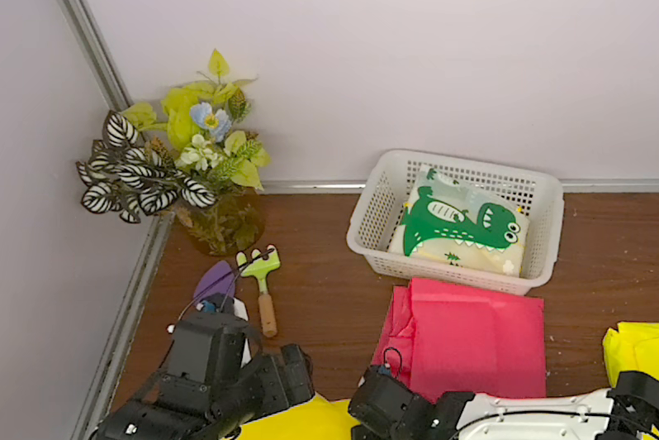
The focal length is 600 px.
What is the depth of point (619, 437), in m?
0.493
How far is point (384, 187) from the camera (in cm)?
113.7
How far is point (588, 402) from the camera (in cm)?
54.4
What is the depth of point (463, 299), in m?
1.012
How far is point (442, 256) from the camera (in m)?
1.047
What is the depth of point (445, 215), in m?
1.084
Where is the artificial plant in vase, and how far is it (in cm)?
(194, 154), 96.7 cm
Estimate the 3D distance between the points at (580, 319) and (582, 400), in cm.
48.7
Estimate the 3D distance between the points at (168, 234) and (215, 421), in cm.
73.6
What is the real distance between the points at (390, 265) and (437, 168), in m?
0.224
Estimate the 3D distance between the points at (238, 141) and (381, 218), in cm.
30.0
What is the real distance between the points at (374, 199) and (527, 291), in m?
0.323
